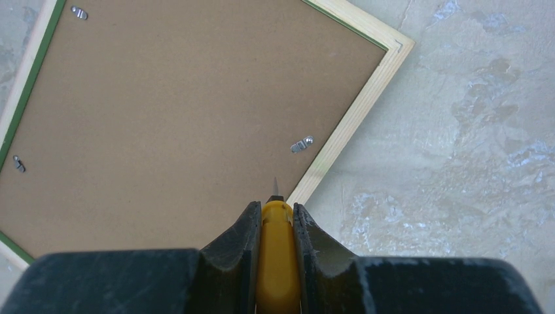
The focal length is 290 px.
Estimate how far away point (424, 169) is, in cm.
24.9
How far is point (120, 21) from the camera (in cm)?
28.4
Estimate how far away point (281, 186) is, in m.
0.269
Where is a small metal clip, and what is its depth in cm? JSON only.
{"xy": [19, 167], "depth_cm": 33.2}
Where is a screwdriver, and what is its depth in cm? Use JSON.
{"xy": [278, 284], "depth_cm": 8.7}
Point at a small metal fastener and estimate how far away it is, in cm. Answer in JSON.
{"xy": [299, 146], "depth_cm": 26.0}
